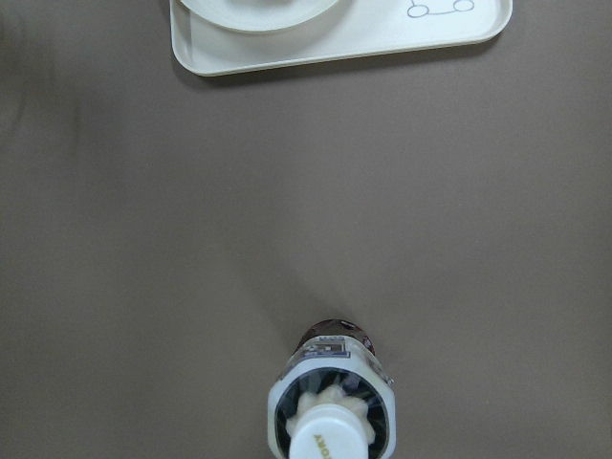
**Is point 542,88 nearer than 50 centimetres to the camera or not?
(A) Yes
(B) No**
A

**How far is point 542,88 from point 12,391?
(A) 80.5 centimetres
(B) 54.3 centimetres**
B

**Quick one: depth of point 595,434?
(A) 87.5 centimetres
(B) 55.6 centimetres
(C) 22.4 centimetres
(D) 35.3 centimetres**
D

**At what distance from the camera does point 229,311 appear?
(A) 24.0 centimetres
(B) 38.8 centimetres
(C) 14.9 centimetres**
B

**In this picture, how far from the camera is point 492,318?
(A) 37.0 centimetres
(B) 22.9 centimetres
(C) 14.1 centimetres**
A

